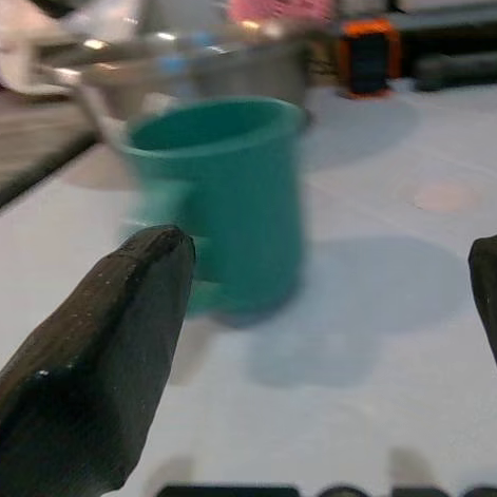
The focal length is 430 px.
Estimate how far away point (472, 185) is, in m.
0.316
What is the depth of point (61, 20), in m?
0.734
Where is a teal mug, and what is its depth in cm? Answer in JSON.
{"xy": [214, 165], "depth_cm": 16.7}
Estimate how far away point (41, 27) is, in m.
0.741
